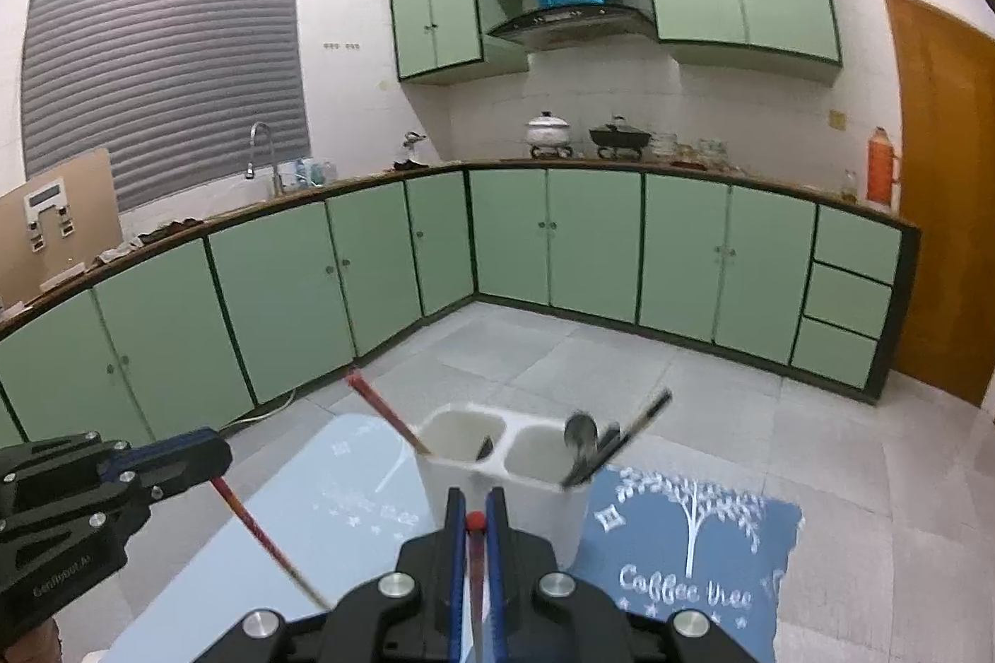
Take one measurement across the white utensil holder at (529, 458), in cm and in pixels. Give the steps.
Actual size ≈ 13.9 cm
Opposite edges: (417, 462), (586, 500)
Apparent size = sqrt((586 - 417)^2 + (500 - 462)^2) = 173 px
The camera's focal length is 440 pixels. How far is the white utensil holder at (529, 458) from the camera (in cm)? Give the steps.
Distance from the camera = focal length * actual size / apparent size = 440 * 13.9 / 173 = 35.4 cm
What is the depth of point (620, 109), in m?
1.845
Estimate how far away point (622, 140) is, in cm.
166.9
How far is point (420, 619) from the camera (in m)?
0.073
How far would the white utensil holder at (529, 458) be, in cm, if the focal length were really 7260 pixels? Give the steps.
Distance from the camera = focal length * actual size / apparent size = 7260 * 13.9 / 173 = 583.3 cm
